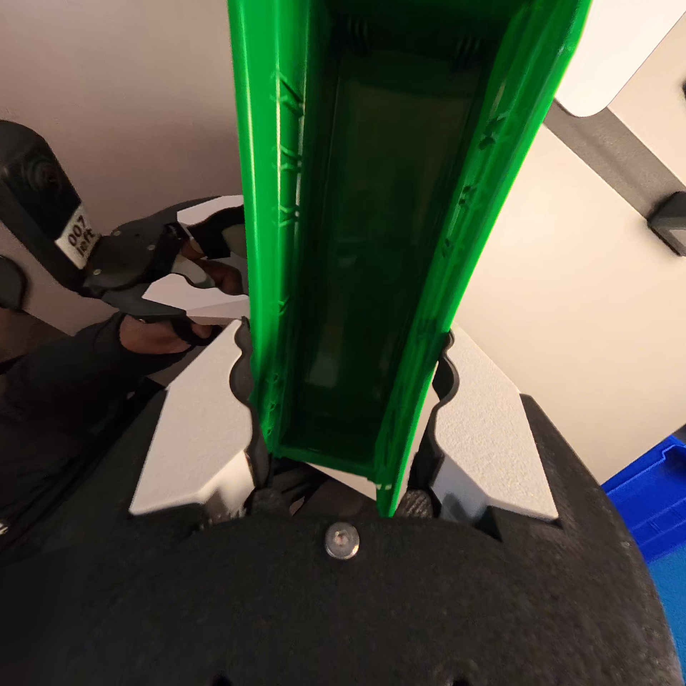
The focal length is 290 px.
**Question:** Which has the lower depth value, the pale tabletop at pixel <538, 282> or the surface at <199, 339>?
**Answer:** the surface at <199, 339>

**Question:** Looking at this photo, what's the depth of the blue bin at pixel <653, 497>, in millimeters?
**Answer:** 588 millimeters

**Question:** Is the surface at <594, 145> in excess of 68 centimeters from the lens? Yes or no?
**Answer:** no

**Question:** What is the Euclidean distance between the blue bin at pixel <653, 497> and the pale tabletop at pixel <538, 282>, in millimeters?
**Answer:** 584 millimeters

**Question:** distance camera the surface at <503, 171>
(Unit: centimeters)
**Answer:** 10.0 centimeters

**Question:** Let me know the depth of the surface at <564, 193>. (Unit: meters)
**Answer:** 0.343 meters

